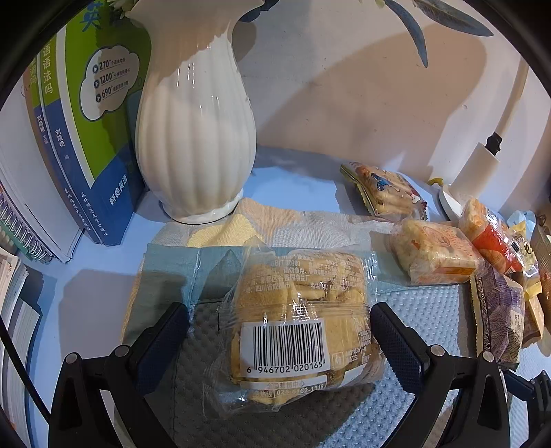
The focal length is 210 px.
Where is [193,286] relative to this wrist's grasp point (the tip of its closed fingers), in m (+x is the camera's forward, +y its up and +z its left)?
(-0.015, 0.007, 0.049)

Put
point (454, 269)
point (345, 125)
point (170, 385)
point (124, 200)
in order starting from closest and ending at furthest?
point (170, 385), point (454, 269), point (124, 200), point (345, 125)

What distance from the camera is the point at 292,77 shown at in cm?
18.7

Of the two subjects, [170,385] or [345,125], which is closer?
[170,385]

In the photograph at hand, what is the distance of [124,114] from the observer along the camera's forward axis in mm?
111

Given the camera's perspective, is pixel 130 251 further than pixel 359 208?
No

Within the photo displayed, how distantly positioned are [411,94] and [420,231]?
0.197m

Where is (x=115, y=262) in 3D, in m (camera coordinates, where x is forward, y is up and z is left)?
(0.128, -0.018, 0.125)

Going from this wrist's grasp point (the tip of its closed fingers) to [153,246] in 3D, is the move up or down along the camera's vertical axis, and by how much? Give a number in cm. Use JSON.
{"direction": "up", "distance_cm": 3.0}

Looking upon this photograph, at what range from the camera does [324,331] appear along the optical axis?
0.070 m

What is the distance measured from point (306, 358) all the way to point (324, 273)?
3.7cm

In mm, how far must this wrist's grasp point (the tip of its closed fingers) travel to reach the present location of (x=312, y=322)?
61

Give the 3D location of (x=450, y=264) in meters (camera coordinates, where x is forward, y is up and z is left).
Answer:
(0.114, -0.018, -0.124)

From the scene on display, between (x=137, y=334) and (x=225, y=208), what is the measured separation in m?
0.109

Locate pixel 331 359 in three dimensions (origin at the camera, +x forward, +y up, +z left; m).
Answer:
(0.064, -0.042, -0.019)

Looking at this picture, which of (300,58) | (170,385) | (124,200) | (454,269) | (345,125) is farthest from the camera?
(345,125)

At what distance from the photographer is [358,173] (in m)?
0.195

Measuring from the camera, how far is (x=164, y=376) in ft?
0.256

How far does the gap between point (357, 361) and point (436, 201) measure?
0.931 feet

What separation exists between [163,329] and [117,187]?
12.2 cm

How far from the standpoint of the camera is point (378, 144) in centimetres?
24.5

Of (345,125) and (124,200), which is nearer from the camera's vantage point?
(124,200)

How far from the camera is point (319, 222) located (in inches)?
6.74

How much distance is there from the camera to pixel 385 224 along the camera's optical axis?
6.99 inches

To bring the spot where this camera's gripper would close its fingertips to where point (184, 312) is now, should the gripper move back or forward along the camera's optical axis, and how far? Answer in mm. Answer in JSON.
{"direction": "back", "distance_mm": 34}

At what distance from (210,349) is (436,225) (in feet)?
0.600

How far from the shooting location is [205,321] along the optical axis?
10.3 cm
